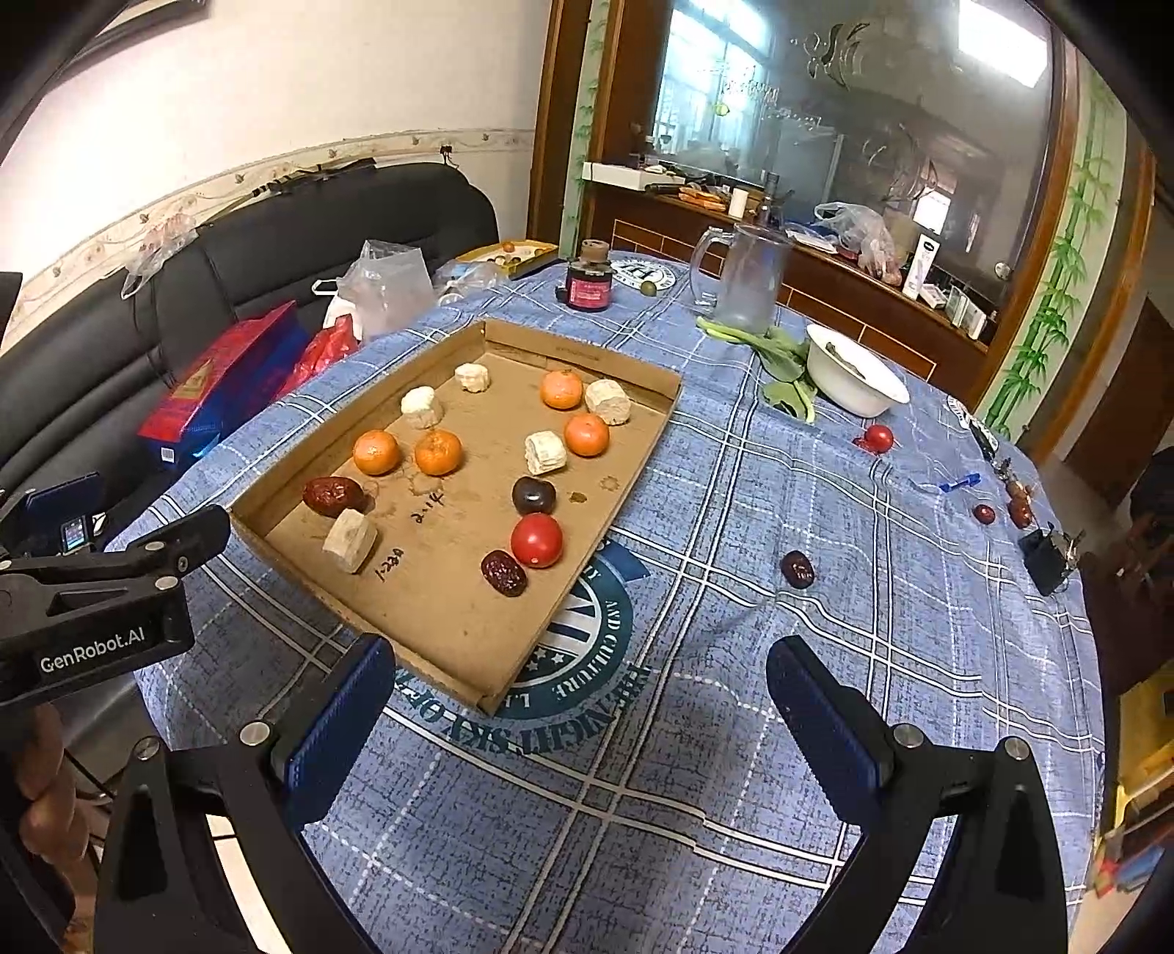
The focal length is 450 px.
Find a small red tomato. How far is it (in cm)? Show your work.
Pixel: (536, 541)
Edge pixels: (536, 512), (536, 567)
Apparent span = 567 - 512 = 55 px
Actual span ≈ 3.2 cm
Distance from the camera = focal length * actual span / apparent span = 450 * 3.2 / 55 = 26.2 cm
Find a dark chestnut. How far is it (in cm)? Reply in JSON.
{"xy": [797, 568], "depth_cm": 27.4}
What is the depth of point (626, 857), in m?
0.157
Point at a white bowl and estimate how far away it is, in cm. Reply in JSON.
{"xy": [866, 389], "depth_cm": 40.3}
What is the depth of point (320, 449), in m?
0.282
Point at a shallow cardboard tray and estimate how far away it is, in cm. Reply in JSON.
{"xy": [422, 591], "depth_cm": 24.2}
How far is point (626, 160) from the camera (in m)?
1.080
